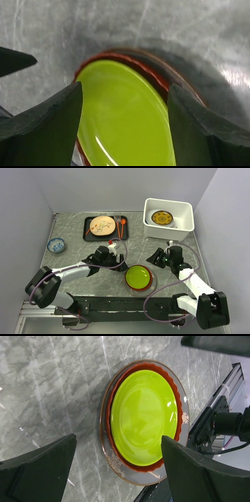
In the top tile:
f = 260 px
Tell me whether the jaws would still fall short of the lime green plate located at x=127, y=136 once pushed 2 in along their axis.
no
